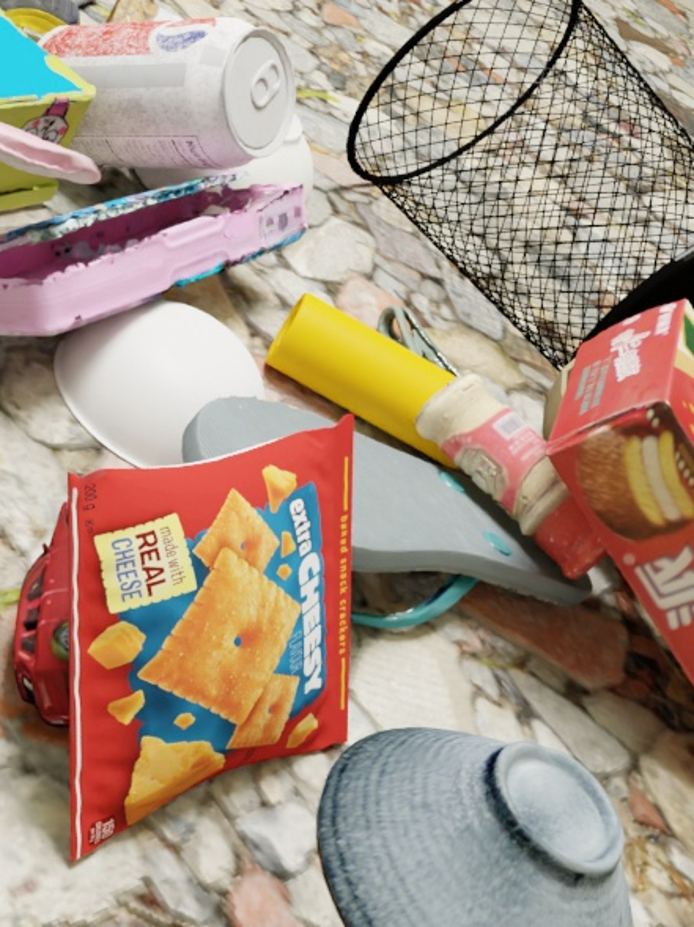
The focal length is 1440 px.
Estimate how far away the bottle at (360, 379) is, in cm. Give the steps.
Opposite edges: (266, 357), (452, 464)
Physical size parallel to the image plane ≈ 11.2 cm
Size in the image = √((452 - 266)² + (464 - 357)²) = 215 px
Distance from the camera = focal length · physical size / size in the image = 1440 · 11.2 / 215 = 75.0 cm
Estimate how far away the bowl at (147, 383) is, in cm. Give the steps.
Opposite edges: (88, 432), (225, 325)
Physical size parallel to the image plane ≈ 8.2 cm
Size in the image = √((225 - 88)² + (432 - 325)²) = 174 px
Distance from the camera = focal length · physical size / size in the image = 1440 · 8.2 / 174 = 67.9 cm
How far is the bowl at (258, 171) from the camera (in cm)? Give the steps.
Opposite edges: (143, 185), (303, 130)
Physical size parallel to the image plane ≈ 10.1 cm
Size in the image = √((303 - 143)² + (185 - 130)²) = 169 px
Distance from the camera = focal length · physical size / size in the image = 1440 · 10.1 / 169 = 86.1 cm
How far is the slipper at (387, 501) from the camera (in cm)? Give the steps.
Opposite edges: (185, 428), (585, 599)
Physical size parallel to the image plane ≈ 19.8 cm
Size in the image = √((585 - 185)² + (599 - 428)²) = 435 px
Distance from the camera = focal length · physical size / size in the image = 1440 · 19.8 / 435 = 65.5 cm
